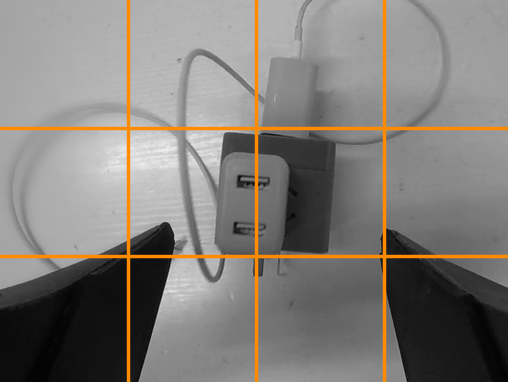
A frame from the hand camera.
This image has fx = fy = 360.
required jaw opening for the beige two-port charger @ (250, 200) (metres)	0.027
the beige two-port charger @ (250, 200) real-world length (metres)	0.040
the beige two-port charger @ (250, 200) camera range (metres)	0.138
